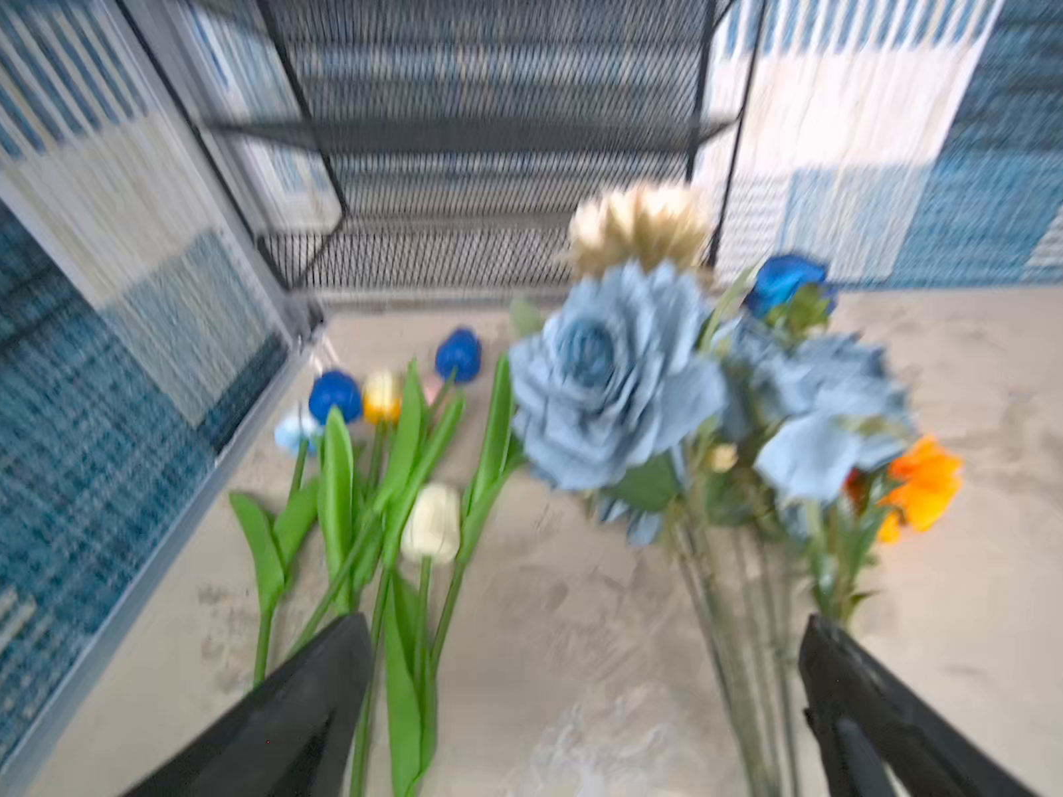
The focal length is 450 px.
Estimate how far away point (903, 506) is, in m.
0.258
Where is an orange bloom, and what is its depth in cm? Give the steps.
Location: (925, 469)
Opposite edges: (879, 536), (946, 451)
Apparent size = sqrt((946 - 879)**2 + (536 - 451)**2) = 108 px
Actual size ~ 5.8 cm
Depth = focal length * actual size / apparent size = 450 * 5.8 / 108 = 24.2 cm
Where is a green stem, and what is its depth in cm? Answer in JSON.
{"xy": [385, 585], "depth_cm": 24.8}
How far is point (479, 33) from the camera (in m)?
0.348
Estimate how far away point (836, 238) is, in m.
0.457
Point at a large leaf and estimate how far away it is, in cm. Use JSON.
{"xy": [646, 488], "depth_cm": 20.5}
